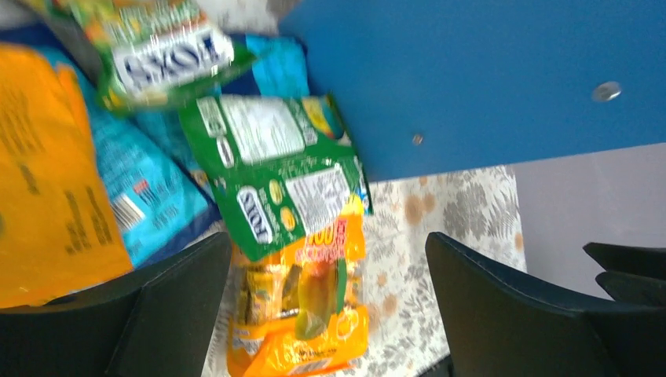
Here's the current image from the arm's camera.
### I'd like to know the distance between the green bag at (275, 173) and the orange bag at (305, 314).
Approximately 12.5 cm.

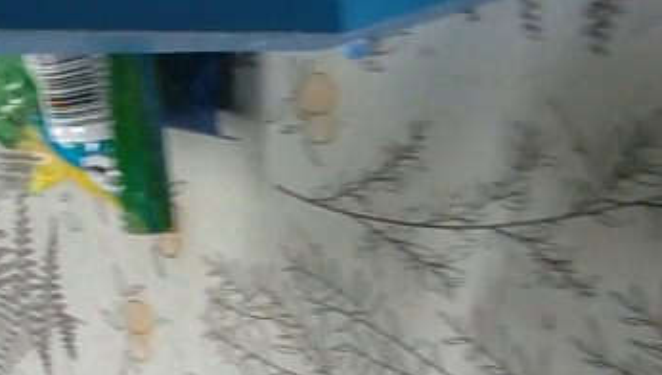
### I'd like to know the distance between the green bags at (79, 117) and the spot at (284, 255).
Approximately 6.5 cm.

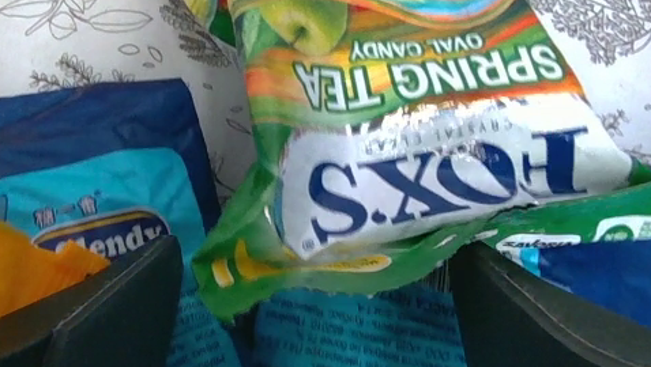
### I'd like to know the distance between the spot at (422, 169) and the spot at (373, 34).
Approximately 3.4 cm.

